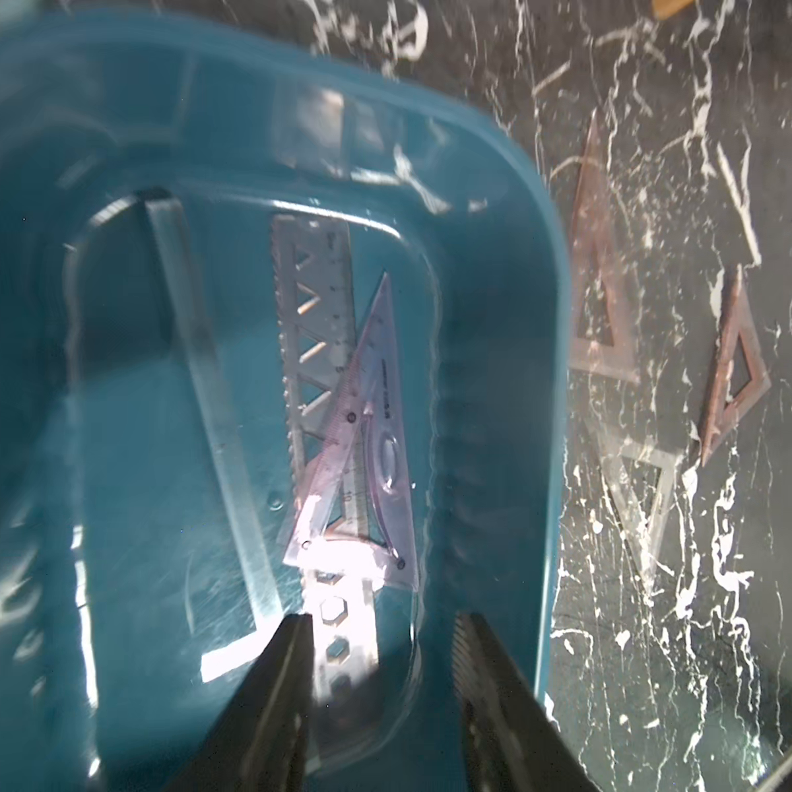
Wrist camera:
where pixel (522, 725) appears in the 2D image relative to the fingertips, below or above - Below
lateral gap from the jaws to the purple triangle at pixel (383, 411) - Left by 2 millimetres
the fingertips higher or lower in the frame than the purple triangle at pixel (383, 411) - Lower
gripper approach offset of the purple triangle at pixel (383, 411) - 102 millimetres
